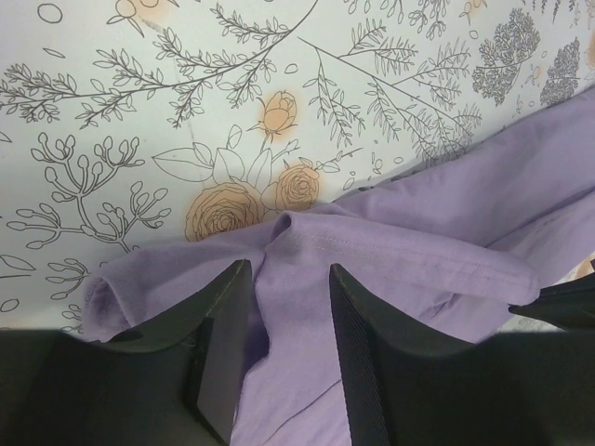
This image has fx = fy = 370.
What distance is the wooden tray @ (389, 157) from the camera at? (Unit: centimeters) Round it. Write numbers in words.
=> can't see any wooden tray
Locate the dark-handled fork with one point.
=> not visible
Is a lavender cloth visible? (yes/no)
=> yes
